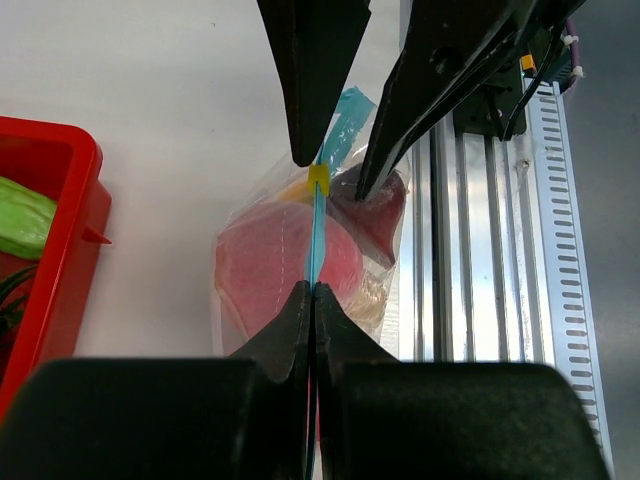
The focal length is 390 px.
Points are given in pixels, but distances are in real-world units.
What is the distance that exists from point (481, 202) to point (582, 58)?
224 mm

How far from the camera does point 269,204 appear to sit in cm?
19.2

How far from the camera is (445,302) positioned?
1.087 ft

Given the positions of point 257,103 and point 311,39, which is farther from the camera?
point 257,103

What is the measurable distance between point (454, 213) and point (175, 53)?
30.2 cm

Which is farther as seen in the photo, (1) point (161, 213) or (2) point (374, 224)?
(1) point (161, 213)

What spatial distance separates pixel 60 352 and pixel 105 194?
121 millimetres

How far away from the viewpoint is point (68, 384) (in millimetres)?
32

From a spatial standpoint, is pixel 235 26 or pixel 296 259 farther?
pixel 235 26

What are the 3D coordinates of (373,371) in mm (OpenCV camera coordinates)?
(4, 11, 33)

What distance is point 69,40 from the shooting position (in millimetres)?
358

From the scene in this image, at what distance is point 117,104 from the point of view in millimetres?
345

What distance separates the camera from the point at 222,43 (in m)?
0.375

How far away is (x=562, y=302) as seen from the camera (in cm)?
33.9

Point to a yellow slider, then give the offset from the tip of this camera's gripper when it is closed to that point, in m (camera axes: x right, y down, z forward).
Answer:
(318, 180), offset (0.001, -0.049, 0.032)

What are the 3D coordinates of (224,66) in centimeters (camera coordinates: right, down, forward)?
(-9.2, -16.8, 36.8)

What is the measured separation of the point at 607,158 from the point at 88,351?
0.500 meters

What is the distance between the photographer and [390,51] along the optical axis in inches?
15.62
